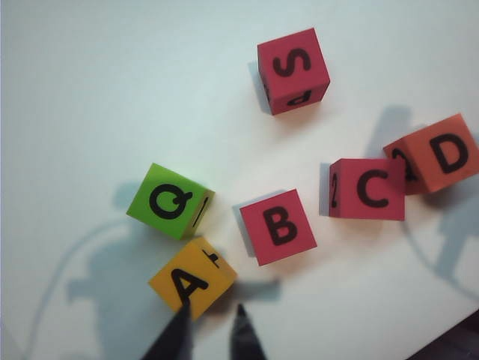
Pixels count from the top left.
**Question:** If you reflected this image in a mirror held along its bottom edge, would the reflection show the pink-red cube at (367, 187) to the right or left of the yellow-orange cube at (195, 277)?
**Answer:** Right.

**Question:** If the lime green block at (170, 202) is struck on the side facing toward the pink-red block at (292, 67), which way does it get knocked from the camera's view, left or right?
**Answer:** Left.

**Question:** Moving a pointer rightward across the image, is the pink-red block at (292, 67) reached after the yellow-orange cube at (195, 277)?
**Answer:** Yes.

**Question:** If the lime green block at (170, 202) and the pink-red cube at (367, 187) swapped places, which way would the lime green block at (170, 202) have to move across the image, right or left?
**Answer:** Right.

